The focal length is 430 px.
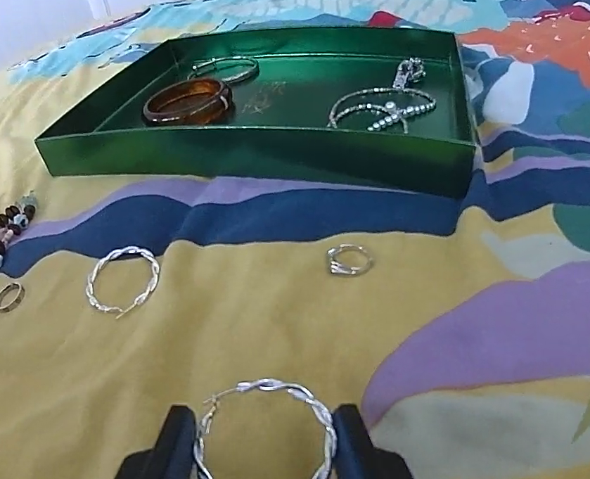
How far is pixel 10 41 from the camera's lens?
5.616ft

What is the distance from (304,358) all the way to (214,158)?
142 millimetres

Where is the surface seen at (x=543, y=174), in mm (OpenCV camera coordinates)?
(138, -40, 210)

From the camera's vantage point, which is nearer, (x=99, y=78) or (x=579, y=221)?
(x=579, y=221)

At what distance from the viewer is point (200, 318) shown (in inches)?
7.05

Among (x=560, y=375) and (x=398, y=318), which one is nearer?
(x=560, y=375)

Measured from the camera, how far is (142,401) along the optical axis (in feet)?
0.497

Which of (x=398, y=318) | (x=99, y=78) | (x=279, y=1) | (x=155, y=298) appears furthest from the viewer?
(x=279, y=1)

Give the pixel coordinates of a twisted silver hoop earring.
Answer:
(266,449)

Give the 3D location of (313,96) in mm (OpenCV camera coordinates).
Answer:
(15, -113, 329)

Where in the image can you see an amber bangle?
(188,102)

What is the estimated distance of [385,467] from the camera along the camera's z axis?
0.273 ft

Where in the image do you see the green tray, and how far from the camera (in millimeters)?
(255,150), 240 millimeters

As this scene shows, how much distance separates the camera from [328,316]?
172mm

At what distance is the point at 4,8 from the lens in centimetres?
161.6

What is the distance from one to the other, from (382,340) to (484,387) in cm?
4.3

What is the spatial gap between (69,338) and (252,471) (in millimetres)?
111

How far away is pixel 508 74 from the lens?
290 millimetres

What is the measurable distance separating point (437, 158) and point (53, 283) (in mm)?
213

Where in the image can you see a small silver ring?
[349,257]

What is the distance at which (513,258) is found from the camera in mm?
170
